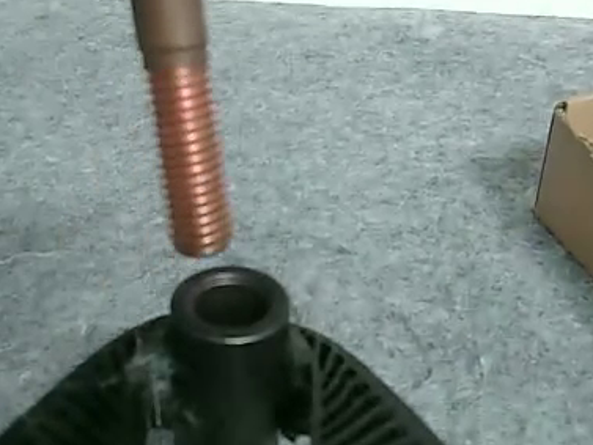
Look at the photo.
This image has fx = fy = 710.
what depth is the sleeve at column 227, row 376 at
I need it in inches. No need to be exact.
4
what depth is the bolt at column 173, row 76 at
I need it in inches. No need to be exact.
4
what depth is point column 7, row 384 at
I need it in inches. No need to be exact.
9
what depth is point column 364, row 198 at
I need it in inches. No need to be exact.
12
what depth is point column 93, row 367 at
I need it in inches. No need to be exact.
4
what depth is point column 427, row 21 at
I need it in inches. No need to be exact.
16
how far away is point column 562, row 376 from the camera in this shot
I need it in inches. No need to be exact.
9
